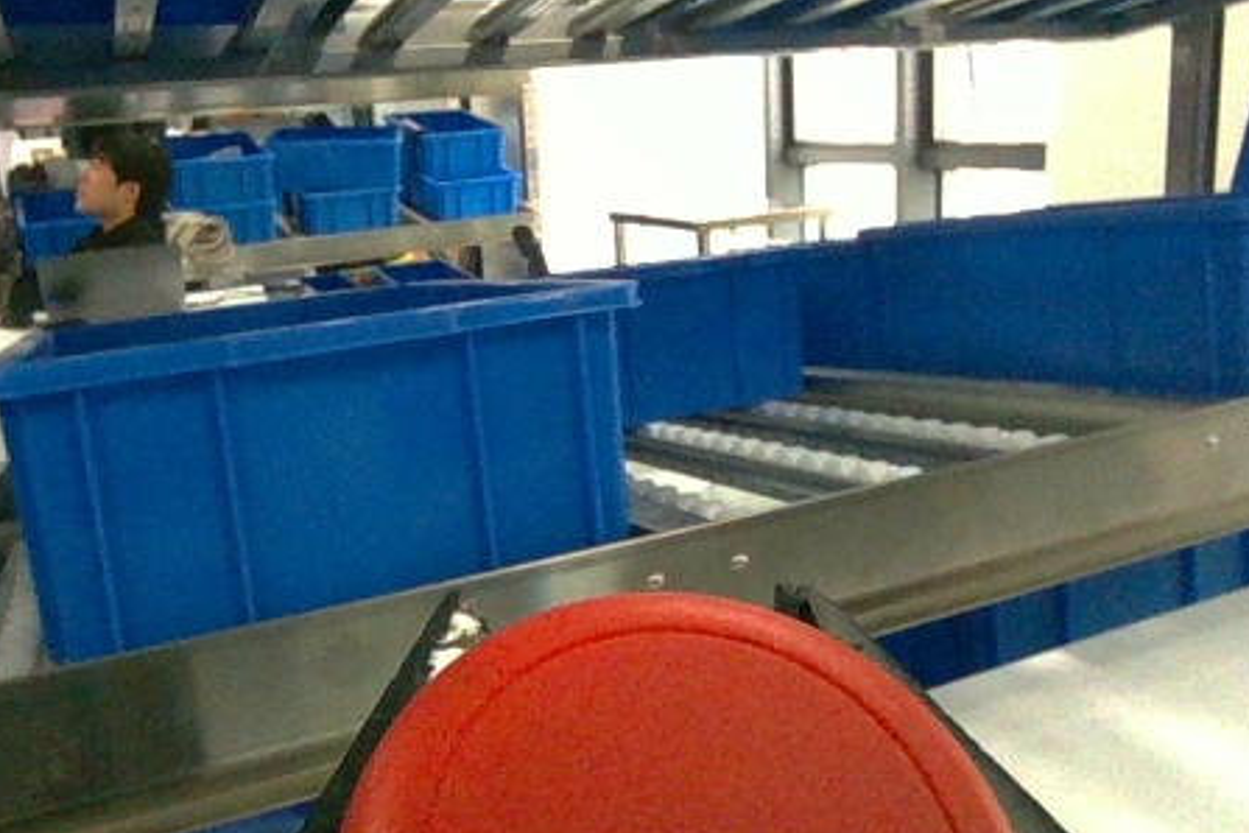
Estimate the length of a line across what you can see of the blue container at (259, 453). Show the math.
True span ~ 32.1 cm
Opposite edges: (18, 506), (616, 376)
Span in the image = sqrt((616 - 18)**2 + (506 - 376)**2) = 612 px
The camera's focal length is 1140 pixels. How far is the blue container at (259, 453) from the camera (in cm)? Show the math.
Distance from the camera = focal length * true span / span in the image = 1140 * 32.1 / 612 = 59.8 cm
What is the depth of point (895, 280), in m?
1.144
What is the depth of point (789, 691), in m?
0.063
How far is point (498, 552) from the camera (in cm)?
63.4
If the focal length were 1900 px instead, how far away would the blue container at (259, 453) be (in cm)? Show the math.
Distance from the camera = focal length * true span / span in the image = 1900 * 32.1 / 612 = 99.7 cm
